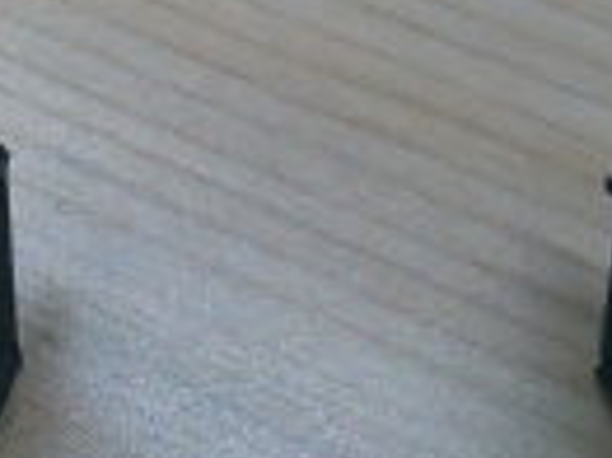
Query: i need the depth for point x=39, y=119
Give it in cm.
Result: I'd estimate 12 centimetres.
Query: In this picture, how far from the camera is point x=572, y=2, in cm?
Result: The camera is 13 centimetres from point x=572, y=2.
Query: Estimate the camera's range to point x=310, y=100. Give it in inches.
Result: I'd say 5 inches.
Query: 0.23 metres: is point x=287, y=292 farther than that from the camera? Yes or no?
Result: no
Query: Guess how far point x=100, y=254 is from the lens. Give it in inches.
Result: Maybe 4 inches.
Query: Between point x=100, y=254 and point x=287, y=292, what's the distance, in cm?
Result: Roughly 2 centimetres in a straight line.
